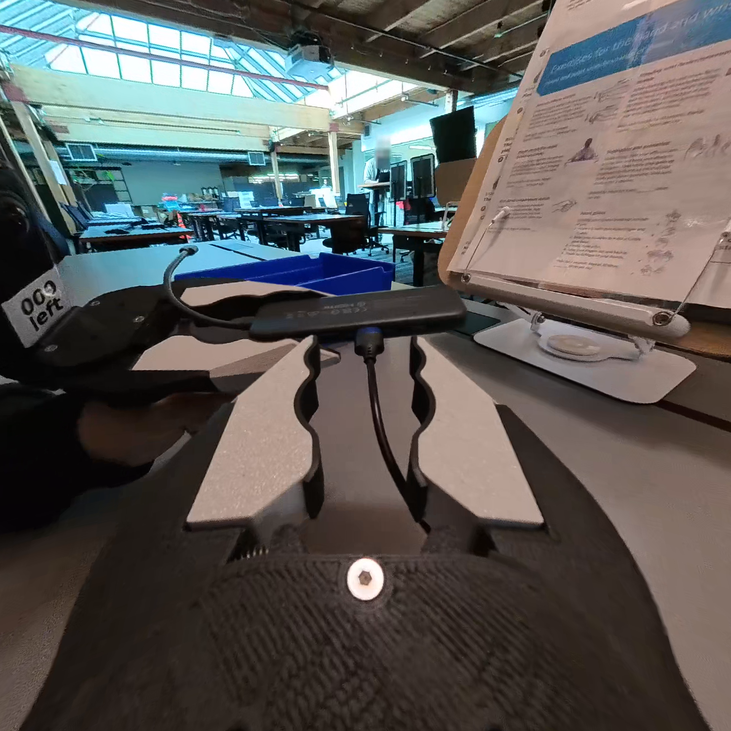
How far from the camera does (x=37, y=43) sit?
13.652ft

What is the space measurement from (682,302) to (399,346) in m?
0.297

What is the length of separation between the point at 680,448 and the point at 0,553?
0.513 meters

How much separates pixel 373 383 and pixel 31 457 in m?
0.218

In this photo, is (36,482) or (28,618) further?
(36,482)

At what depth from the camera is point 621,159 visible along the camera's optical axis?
0.966 feet

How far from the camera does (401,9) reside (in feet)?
14.291

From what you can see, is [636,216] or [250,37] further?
[250,37]

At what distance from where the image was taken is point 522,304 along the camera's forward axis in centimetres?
34.7

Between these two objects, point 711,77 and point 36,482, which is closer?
point 36,482

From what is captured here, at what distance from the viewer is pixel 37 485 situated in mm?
193

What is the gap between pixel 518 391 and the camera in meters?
0.347

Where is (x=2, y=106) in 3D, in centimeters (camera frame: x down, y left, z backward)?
(-373.0, 522.9, -442.2)

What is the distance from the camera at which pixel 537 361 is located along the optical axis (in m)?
0.395

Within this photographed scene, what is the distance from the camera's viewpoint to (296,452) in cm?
7.6

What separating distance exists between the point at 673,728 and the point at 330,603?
4.6 centimetres

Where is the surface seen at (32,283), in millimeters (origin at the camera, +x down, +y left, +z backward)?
(-41, 168, -155)

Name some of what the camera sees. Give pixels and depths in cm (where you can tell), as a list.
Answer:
- white base plate (593,367): 38.0 cm
- black USB cable plug (368,336)
- blue bin (316,273)
